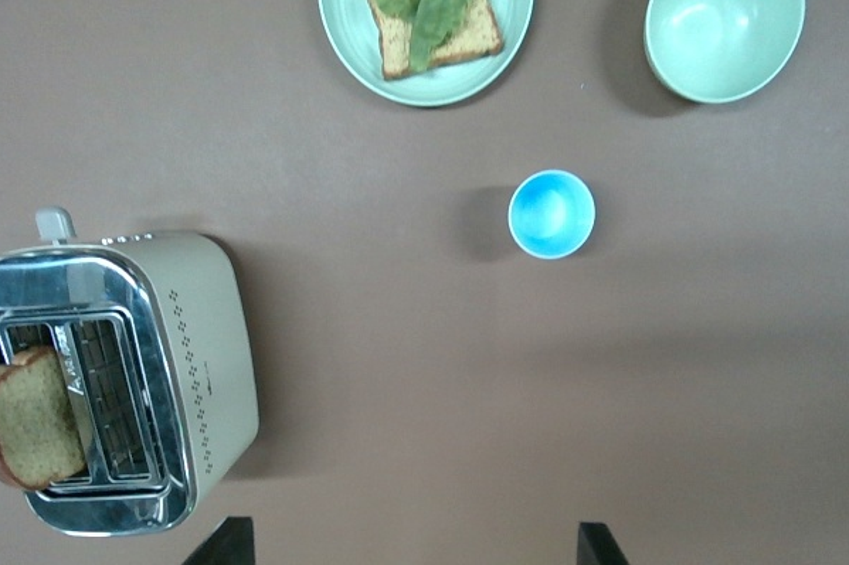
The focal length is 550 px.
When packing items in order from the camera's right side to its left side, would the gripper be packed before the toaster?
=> yes
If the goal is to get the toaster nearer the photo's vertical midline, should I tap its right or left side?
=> left
